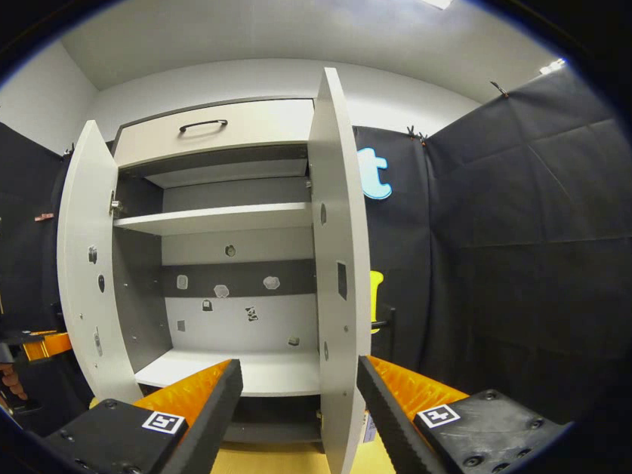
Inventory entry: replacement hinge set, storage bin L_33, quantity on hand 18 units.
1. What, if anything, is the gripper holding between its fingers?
Nothing
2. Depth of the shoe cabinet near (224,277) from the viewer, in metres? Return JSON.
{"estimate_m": 0.707}
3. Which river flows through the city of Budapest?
The Danube flows through Budapest.
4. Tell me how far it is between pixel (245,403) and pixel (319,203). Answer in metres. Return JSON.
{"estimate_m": 0.703}
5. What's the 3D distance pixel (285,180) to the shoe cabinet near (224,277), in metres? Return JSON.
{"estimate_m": 0.399}
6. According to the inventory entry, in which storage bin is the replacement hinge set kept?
L_33
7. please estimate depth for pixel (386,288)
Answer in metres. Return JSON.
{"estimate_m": 0.968}
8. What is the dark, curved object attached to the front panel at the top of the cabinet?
It is a handle.
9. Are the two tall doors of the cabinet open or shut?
Open
